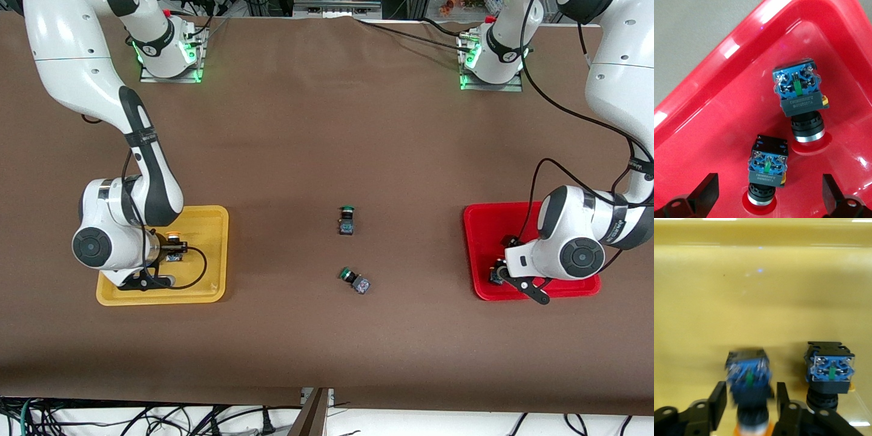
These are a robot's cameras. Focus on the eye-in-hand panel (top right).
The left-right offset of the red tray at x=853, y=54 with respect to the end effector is 66 millimeters to the right.
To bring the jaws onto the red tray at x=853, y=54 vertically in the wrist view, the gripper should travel 108 millimeters up.
